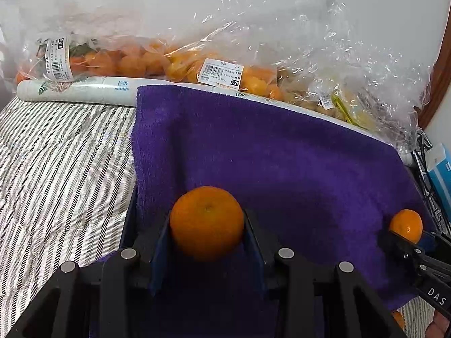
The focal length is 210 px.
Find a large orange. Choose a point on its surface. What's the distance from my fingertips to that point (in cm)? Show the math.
Where the fingertips would meet: at (206, 215), depth: about 13.1 cm
Large orange: at (207, 217), depth: about 9.7 cm
Forward = object depth - fingertip depth = 9.7 - 13.1 = -3.4 cm
Right of the fingertips: about 0.1 cm
Down from the fingertips: about -0.8 cm
Distance = sqrt(forward^2 + right^2 + down^2) = sqrt((-3.4)^2 + 0.1^2 + (-0.8)^2) = 3.5 cm
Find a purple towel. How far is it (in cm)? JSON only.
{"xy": [317, 182], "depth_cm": 18.8}
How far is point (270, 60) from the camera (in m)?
0.269
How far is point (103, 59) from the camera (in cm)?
22.9
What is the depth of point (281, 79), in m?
0.271
